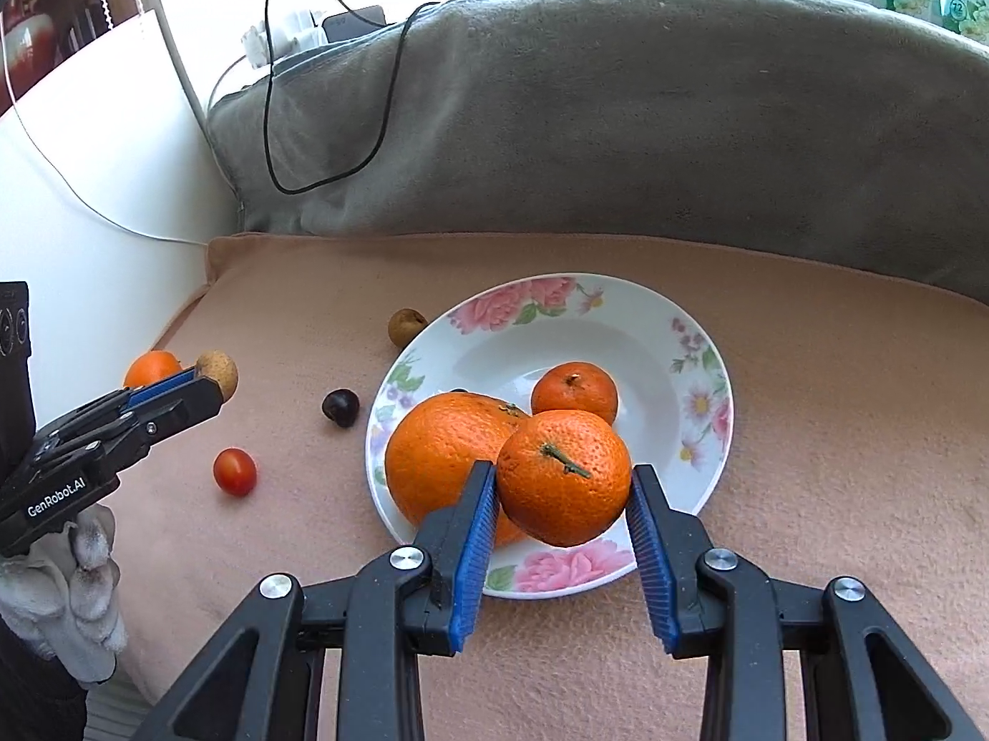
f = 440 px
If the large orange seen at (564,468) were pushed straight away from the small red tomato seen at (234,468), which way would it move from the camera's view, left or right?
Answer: right
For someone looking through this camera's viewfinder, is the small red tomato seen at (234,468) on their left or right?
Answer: left
